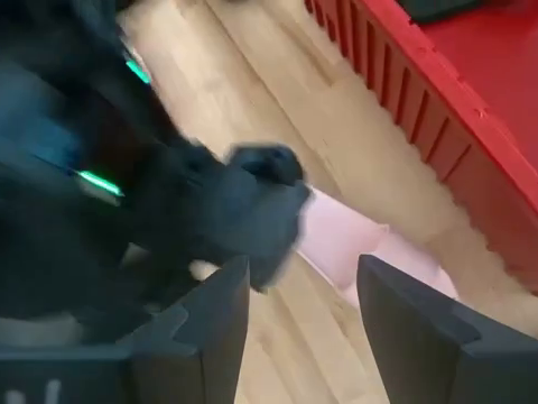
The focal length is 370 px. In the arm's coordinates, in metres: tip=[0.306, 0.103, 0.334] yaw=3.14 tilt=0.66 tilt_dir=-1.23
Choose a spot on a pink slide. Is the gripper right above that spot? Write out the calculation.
Pink slide: at (342, 235)
Spot straight below the gripper: (359, 291)
Offset right in the image ≈ -0.015 m
Offset up in the image ≈ 0.066 m
Image right, in the arm's axes = (cos(yaw), sin(yaw)) = (cos(3.14), sin(3.14)) = (-1.000, 0.002)
Image up, in the arm's axes = (-sin(yaw), cos(yaw)) = (-0.002, -1.000)
Move = offset right × image right + offset up × image up = -0.015 × (-1.000, 0.002) + 0.066 × (-0.002, -1.000) = (0.015, -0.066) m
New position = tip + move = (0.306, 0.103) + (0.015, -0.066) = (0.321, 0.037) m
Length of the move = √(0.015² + (-0.066)²) = 0.068 m
Lined up (within 0.02 m)? 0.068 ≥ 0.02, so no
